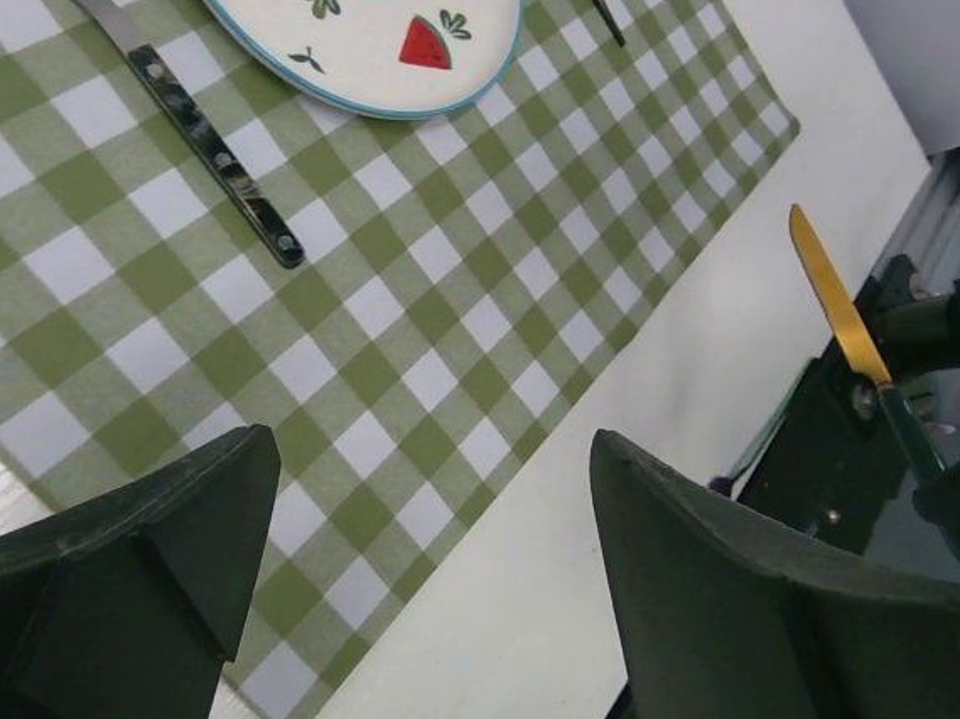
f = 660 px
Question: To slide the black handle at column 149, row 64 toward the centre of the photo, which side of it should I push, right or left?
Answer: left

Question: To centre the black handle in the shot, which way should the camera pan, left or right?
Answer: left

